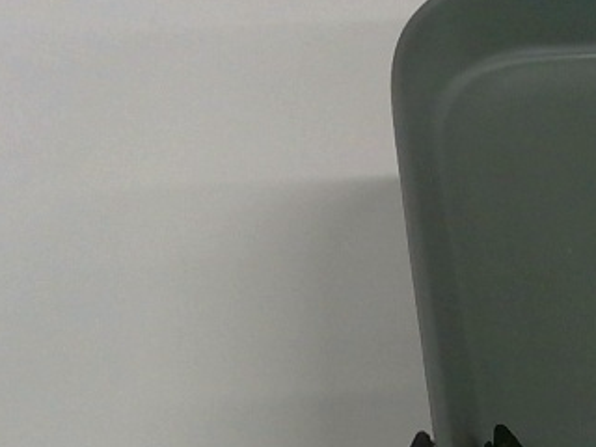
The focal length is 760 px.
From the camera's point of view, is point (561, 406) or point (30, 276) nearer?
point (561, 406)

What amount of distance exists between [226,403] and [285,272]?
0.132 ft

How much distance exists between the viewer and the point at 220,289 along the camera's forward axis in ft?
0.672

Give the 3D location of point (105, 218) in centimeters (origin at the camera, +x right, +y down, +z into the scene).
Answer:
(-5.4, -0.1, 22.3)

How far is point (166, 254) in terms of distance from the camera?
0.214 metres

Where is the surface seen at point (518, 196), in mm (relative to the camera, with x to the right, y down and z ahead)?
(39, -5, 130)

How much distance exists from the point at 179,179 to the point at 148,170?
0.010m

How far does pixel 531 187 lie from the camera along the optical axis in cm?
13.1

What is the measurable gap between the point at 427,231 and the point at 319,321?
0.259 feet

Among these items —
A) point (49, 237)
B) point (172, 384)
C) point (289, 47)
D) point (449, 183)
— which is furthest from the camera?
point (289, 47)

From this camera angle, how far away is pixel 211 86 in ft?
0.829

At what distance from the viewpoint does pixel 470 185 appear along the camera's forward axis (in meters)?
0.132

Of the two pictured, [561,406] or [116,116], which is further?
[116,116]

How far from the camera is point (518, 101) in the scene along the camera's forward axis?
0.476 feet

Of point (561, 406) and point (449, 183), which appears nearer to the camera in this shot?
point (561, 406)

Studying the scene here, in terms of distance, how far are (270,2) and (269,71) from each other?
3.6 centimetres

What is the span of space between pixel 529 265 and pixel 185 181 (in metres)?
0.131

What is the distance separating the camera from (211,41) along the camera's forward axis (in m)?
0.266

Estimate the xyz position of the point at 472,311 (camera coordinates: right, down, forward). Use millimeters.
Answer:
(27, 14, 116)

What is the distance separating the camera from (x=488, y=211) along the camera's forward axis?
0.128m

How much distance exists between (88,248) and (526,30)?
132 millimetres

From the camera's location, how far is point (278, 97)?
9.77 inches

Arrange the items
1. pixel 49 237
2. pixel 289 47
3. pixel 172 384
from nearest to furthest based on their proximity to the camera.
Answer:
pixel 172 384
pixel 49 237
pixel 289 47
